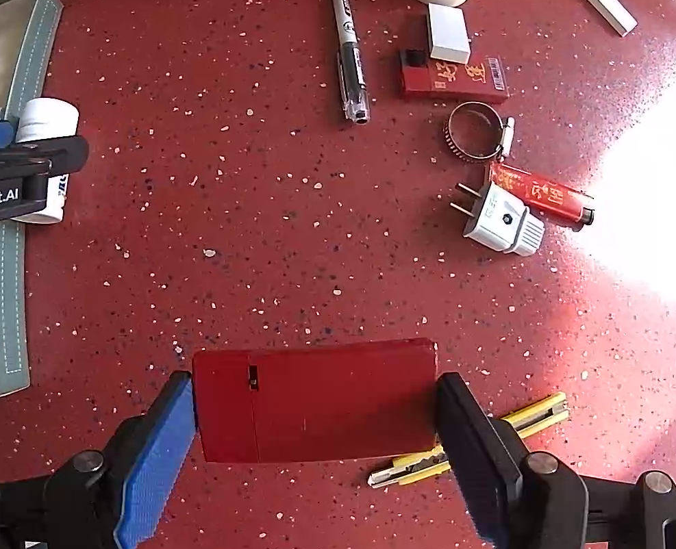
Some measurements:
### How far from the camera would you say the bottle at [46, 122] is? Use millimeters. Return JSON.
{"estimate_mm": 186}

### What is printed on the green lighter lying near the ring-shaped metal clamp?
The lighter is red, not green.

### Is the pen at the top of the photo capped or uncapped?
Capped

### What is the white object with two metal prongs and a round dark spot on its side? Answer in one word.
Plug

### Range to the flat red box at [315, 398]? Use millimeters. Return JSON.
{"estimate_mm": 109}

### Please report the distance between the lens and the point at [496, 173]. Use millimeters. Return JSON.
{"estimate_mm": 225}

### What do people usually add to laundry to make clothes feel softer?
Fabric softener

